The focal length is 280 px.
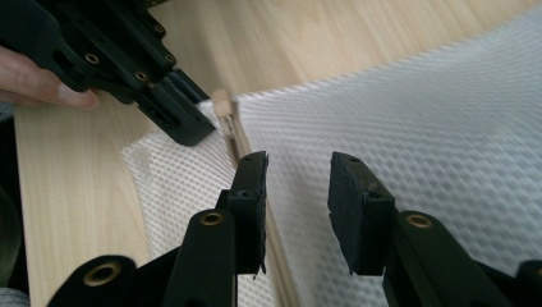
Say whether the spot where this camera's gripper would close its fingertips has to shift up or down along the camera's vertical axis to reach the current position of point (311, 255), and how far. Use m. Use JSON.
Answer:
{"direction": "down", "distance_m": 0.033}

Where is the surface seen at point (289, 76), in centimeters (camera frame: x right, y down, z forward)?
(1.5, -5.9, 20.8)

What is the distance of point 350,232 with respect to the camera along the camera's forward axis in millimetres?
78

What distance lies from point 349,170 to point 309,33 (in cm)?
16.3

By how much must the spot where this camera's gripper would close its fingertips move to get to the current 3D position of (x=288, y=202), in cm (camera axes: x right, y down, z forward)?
(0.0, 1.6, 2.8)

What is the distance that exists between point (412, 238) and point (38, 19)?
16.6cm

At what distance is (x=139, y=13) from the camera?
171 millimetres

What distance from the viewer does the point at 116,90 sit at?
0.144 metres

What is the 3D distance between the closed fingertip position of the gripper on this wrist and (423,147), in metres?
0.059

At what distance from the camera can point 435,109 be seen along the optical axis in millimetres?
158

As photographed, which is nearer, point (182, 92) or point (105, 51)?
point (105, 51)

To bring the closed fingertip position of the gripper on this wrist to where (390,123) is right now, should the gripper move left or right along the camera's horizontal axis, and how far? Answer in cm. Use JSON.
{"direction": "right", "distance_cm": 5.8}

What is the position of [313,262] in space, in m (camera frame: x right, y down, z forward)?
(0.018, 0.044, 0.112)

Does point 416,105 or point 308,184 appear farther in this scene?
point 416,105

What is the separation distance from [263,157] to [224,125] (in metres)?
0.094

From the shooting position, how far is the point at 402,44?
0.667 feet

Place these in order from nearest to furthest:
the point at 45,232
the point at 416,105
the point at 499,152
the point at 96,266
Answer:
the point at 96,266
the point at 499,152
the point at 416,105
the point at 45,232

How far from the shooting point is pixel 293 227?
12.9 centimetres

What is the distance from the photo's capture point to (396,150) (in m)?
0.125

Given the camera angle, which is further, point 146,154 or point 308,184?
point 146,154

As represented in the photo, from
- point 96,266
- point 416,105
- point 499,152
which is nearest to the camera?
point 96,266

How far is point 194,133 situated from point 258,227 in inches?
4.33

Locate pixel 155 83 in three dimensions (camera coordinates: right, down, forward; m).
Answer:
(-0.066, -0.040, 0.159)

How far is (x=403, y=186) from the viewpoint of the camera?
0.373ft

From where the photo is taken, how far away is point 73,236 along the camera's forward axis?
7.67 inches

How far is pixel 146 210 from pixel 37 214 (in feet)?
0.284

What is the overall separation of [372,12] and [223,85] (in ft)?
0.421
